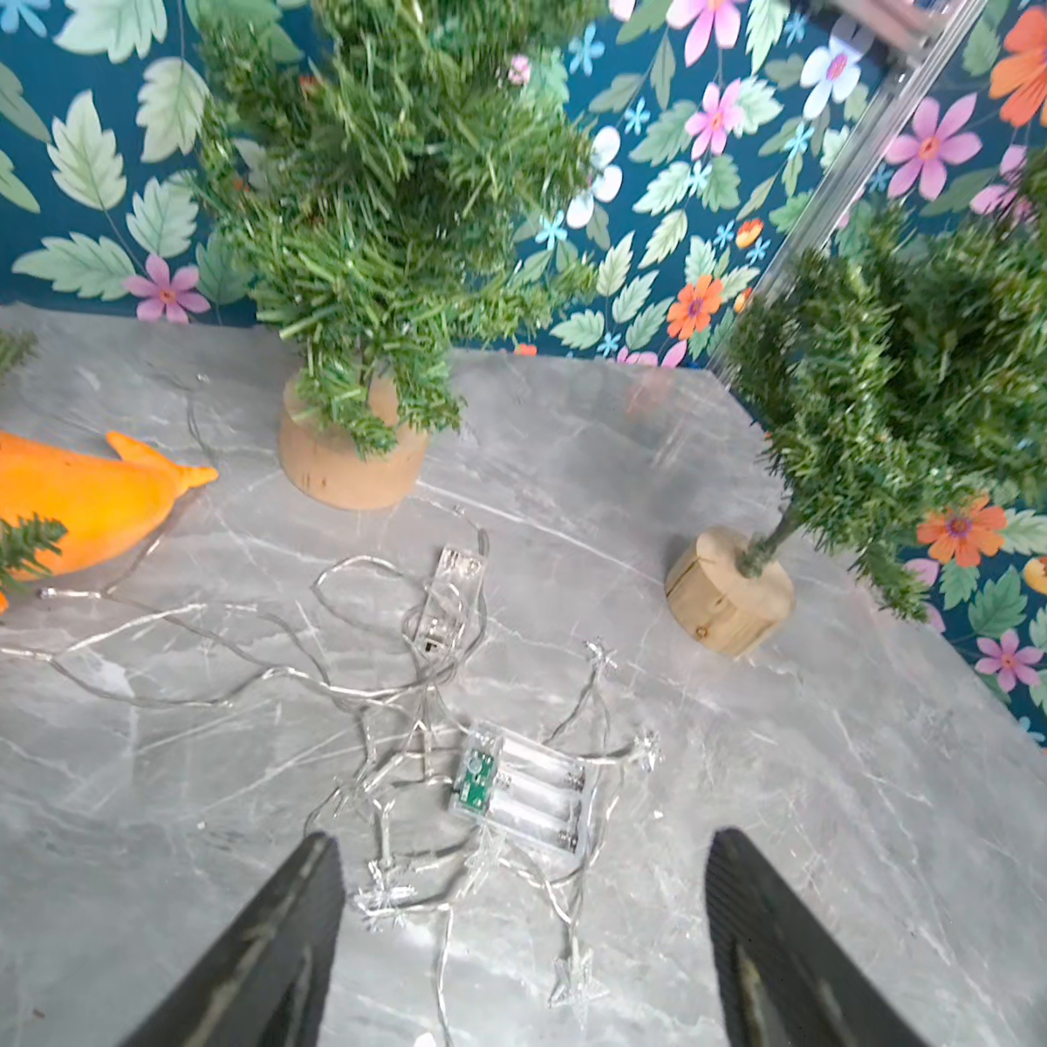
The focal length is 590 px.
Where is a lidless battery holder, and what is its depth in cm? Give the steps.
Position in the image: (525, 787)
Edge pixels: (460, 764), (592, 816)
Apparent size = √((592 − 460)² + (816 − 764)²) = 142 px
True size ≈ 8.5 cm
Depth = focal length × true size / apparent size = 590 × 8.5 / 142 = 35.3 cm
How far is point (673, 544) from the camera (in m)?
0.56
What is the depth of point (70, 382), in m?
0.41
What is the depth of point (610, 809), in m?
0.36
